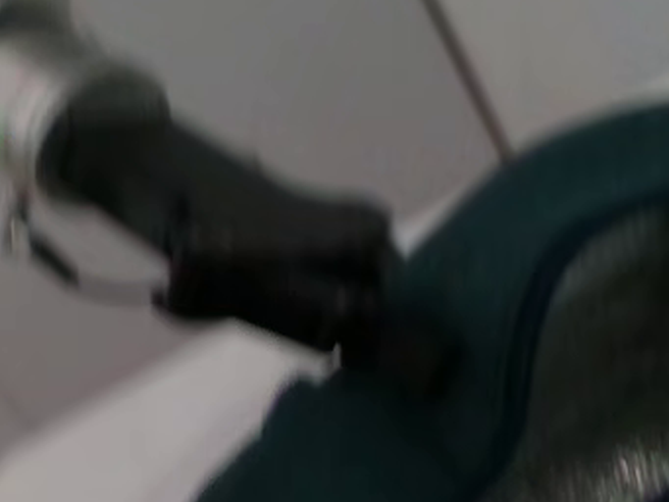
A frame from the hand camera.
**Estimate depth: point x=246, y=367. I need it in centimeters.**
Measured from the camera, point x=246, y=367 is 72.7cm away.

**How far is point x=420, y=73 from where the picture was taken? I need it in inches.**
From the lens, point x=420, y=73 is about 61.2in away.

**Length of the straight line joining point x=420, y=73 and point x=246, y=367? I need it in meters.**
The distance from point x=420, y=73 to point x=246, y=367 is 0.897m.

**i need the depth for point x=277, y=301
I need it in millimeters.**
The depth of point x=277, y=301 is 362mm.

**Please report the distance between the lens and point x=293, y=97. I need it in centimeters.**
The depth of point x=293, y=97 is 155.7cm.

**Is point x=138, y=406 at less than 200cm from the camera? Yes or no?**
yes

